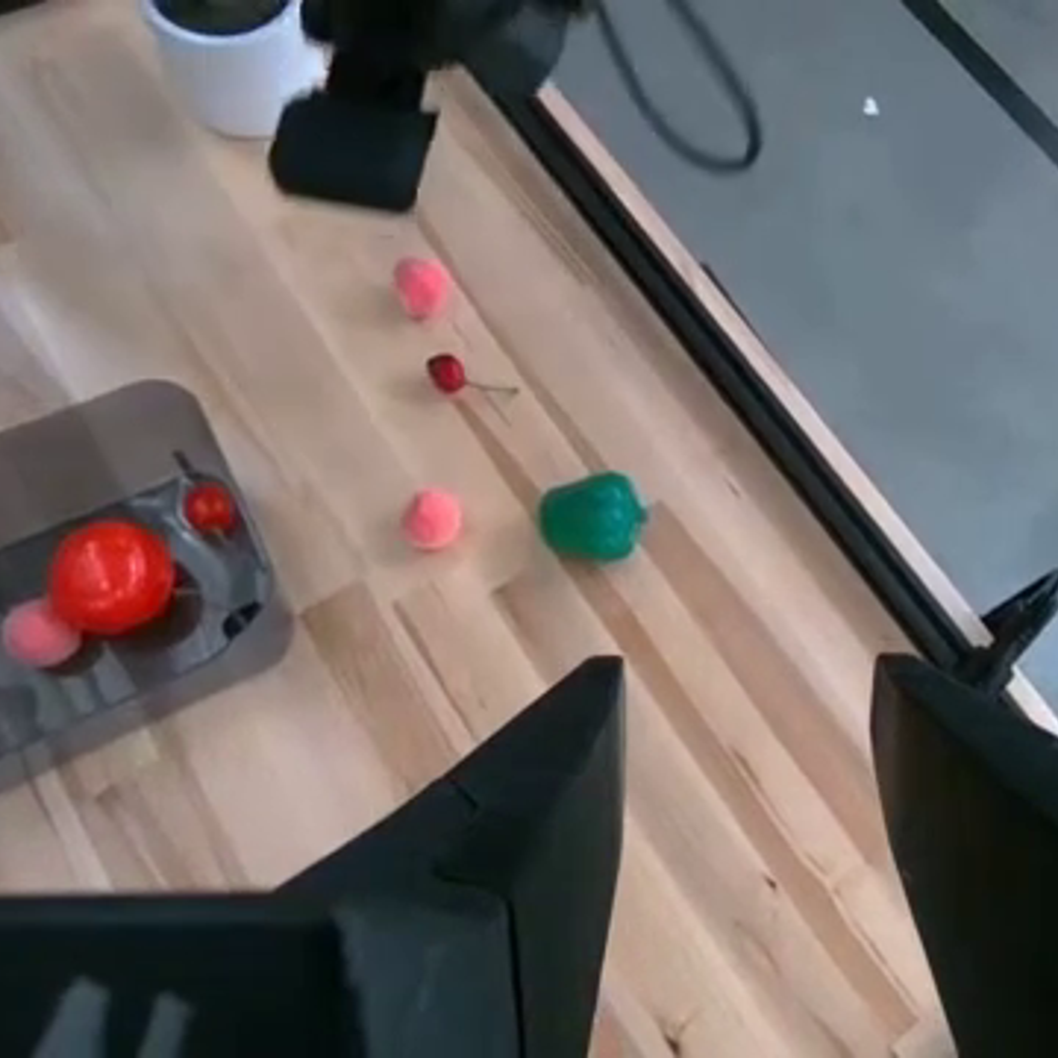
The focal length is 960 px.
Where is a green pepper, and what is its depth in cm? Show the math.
Location: (589, 509)
Edge pixels: (539, 517), (645, 517)
Span in pixels = 645 - 539 = 106 px
True span ≈ 5.9 cm
Distance = focal length · true span / span in pixels = 960 · 5.9 / 106 = 53.4 cm
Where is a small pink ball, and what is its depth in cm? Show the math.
Location: (42, 642)
Edge pixels: (11, 611), (61, 661)
Span in pixels = √((61 - 11)² + (661 - 611)²) = 71 px
True span ≈ 3.3 cm
Distance = focal length · true span / span in pixels = 960 · 3.3 / 71 = 44.6 cm
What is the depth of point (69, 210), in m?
0.582
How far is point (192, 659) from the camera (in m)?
0.491
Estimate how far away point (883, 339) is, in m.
1.691
